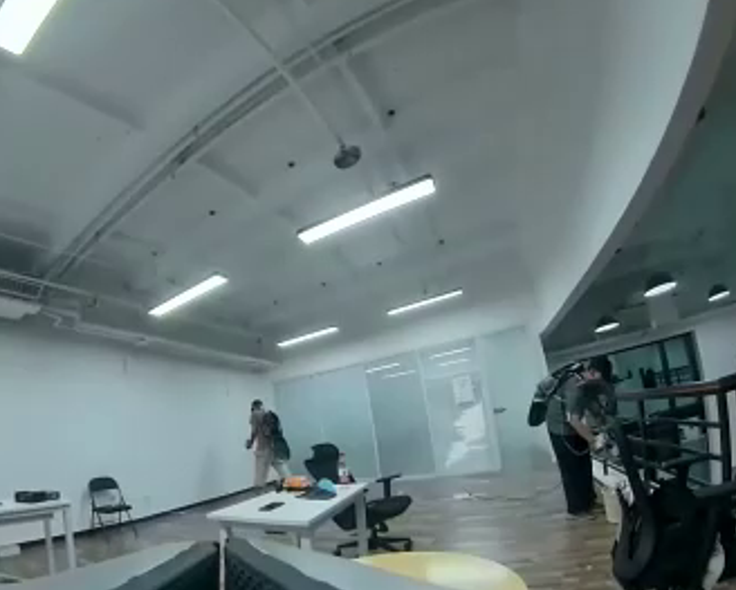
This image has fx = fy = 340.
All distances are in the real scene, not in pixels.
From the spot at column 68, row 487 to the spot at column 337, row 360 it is 5.67 metres.
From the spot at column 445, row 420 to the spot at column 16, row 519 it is 6.57 metres.
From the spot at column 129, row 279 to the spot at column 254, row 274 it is 2.05 metres.
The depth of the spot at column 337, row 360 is 7.35 metres.
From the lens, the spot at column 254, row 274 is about 5.49 metres away.
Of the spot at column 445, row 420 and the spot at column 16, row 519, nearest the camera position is the spot at column 16, row 519.
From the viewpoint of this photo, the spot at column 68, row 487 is 2.60 metres away.
